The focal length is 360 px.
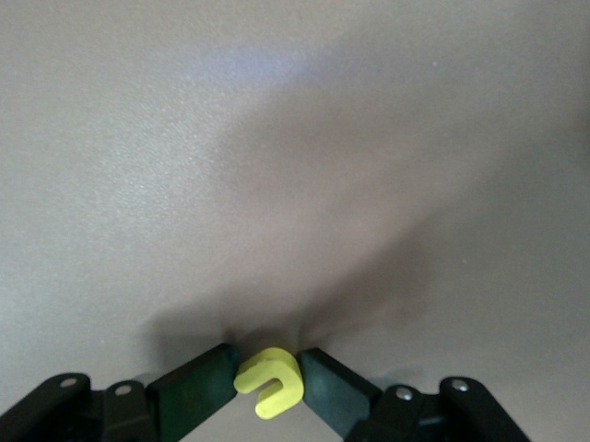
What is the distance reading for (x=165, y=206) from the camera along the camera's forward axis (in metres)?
0.133

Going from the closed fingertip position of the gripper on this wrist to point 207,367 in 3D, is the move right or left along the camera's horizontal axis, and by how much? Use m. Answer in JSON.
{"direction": "left", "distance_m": 0.021}

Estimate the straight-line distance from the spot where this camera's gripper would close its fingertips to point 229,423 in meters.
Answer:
0.034

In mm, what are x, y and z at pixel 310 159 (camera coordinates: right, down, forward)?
(5, -22, 126)

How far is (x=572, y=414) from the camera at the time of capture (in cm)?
14.3

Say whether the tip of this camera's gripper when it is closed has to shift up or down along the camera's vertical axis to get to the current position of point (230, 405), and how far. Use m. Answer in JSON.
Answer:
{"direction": "down", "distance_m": 0.018}

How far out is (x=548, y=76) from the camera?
0.116 meters

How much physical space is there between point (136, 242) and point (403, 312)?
0.106m

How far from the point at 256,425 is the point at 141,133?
0.128 metres

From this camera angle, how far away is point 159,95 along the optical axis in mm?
124

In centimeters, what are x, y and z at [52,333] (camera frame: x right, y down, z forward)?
(-10.2, 4.7, 14.7)

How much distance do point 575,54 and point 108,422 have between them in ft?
0.584

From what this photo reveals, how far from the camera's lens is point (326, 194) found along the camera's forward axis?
12.8 cm

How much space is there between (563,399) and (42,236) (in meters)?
0.216

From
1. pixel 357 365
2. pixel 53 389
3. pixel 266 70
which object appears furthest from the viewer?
pixel 357 365

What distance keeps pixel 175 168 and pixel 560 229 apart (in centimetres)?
14.0

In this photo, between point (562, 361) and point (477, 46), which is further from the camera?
point (562, 361)

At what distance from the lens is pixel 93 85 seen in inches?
4.88

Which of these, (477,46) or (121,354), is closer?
(477,46)

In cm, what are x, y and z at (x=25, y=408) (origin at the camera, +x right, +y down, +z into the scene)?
(-7.2, 4.9, 9.3)

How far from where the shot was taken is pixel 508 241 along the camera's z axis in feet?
0.422

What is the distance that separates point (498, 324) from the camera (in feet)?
0.446

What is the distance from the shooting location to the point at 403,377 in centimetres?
14.3

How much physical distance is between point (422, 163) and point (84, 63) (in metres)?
0.123

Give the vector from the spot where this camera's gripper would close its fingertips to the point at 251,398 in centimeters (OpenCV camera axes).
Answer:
(-0.8, 1.4, -1.5)

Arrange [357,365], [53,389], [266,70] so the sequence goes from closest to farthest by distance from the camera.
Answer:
[53,389], [266,70], [357,365]
